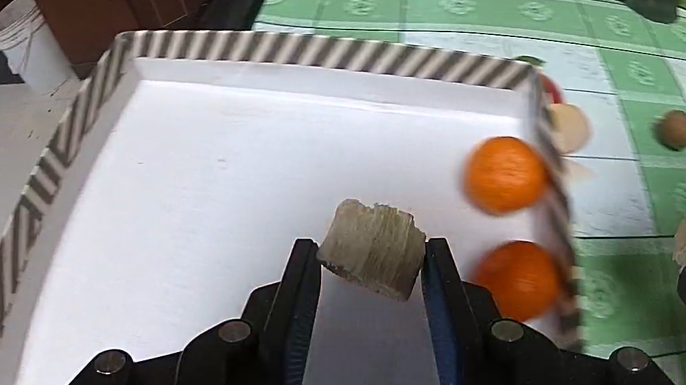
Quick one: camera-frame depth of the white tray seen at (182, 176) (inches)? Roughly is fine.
7 inches
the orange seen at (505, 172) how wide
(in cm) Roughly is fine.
3 centimeters
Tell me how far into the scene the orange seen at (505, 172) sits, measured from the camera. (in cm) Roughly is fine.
16 centimeters
